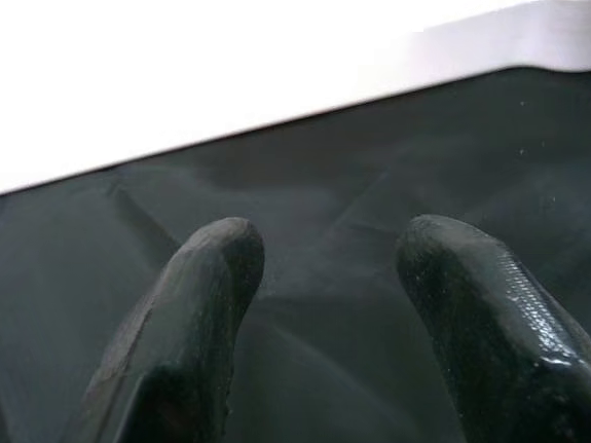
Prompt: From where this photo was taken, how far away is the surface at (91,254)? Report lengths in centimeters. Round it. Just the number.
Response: 17

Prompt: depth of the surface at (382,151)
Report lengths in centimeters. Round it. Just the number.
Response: 18

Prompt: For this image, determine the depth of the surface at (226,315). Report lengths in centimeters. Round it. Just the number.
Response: 7

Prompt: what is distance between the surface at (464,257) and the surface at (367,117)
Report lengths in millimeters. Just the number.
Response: 138

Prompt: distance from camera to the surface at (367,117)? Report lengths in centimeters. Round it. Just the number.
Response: 20

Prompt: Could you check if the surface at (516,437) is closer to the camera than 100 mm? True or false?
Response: True

